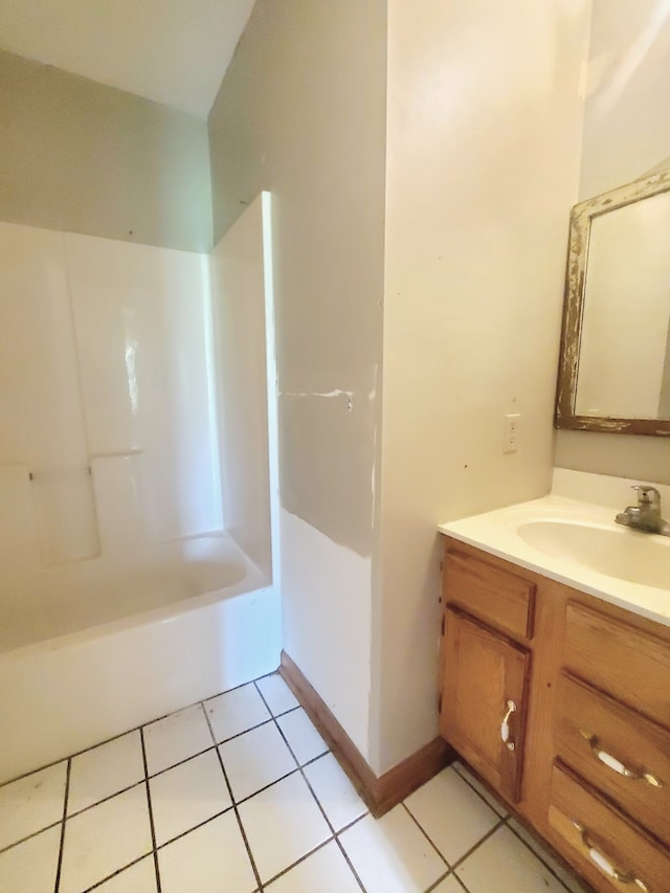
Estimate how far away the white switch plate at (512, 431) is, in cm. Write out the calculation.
Edge pixels: (512, 413), (510, 454)
True span ≈ 12.3 cm
Span in the image = √((512 − 510)² + (454 − 413)²) = 41 px
Focal length ≈ 370 px
Distance from the camera = focal length × true span ÷ span in the image = 370 × 12.3 ÷ 41 = 111.0 cm
